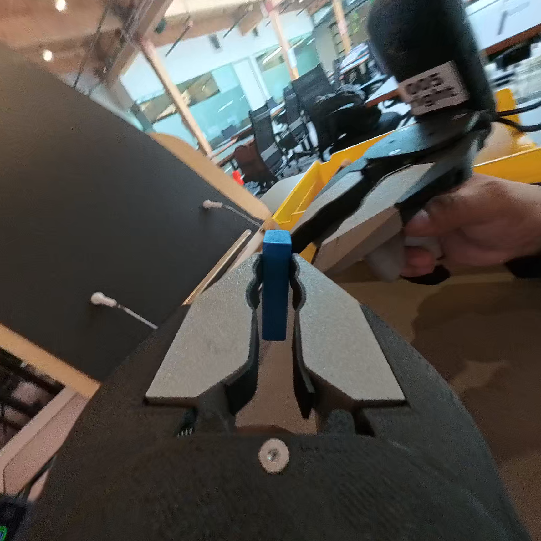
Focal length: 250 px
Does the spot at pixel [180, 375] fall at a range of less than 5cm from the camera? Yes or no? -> no
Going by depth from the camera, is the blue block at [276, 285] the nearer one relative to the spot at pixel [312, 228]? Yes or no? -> yes
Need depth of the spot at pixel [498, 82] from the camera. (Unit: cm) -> Roughly 265cm.
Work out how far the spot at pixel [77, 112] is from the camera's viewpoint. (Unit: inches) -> Looks like 14in.
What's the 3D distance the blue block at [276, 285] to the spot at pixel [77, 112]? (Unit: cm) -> About 41cm, straight-line.
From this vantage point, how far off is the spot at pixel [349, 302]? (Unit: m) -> That's 0.09m.
